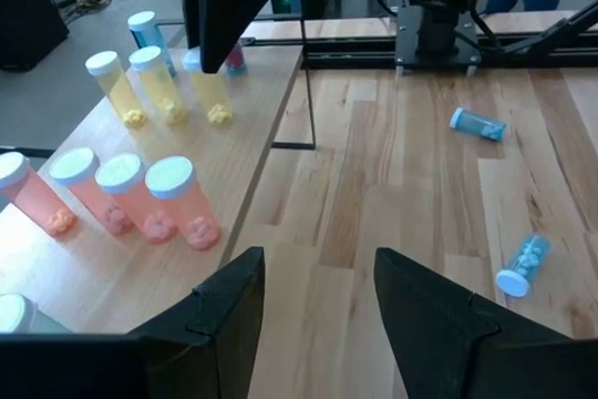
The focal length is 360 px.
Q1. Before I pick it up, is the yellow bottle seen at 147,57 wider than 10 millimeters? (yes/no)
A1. Yes

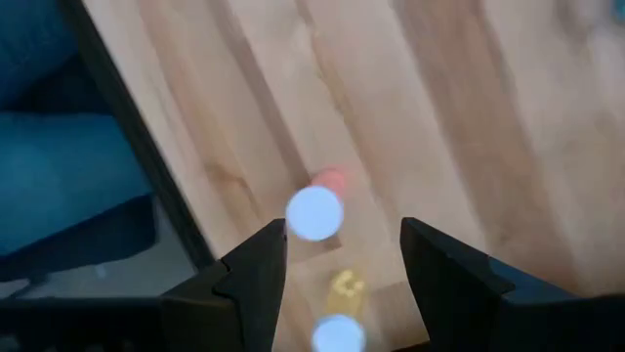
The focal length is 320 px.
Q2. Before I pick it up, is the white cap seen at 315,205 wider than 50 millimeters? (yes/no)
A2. No

